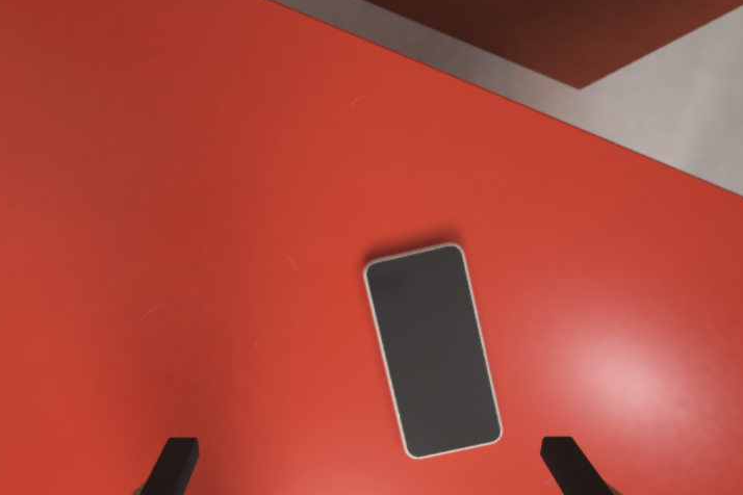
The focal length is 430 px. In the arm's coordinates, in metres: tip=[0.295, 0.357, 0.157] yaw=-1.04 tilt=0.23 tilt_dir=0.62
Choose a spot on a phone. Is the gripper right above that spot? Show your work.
Phone: at (433, 349)
Where the gripper would land: (355, 313)
Error right in the picture ≈ 0.056 m
Error up in the picture ≈ -0.025 m
Picture right, in the arm's axes = (cos(yaw), sin(yaw)) = (cos(-1.04), sin(-1.04)) = (0.506, -0.862)
Picture up, in the arm's axes = (-sin(yaw), cos(yaw)) = (0.862, 0.506)
Move = error right × picture right + error up × picture up = 0.056 × (0.506, -0.862) + (-0.025) × (0.862, 0.506) = (0.007, -0.061) m
Target = tip + move = (0.295, 0.357) + (0.007, -0.061) = (0.302, 0.296) m
Length of the move = √(0.007² + (-0.061)²) = 0.061 m
Lined up (within 0.02 m)? 0.061 ≥ 0.02, so no
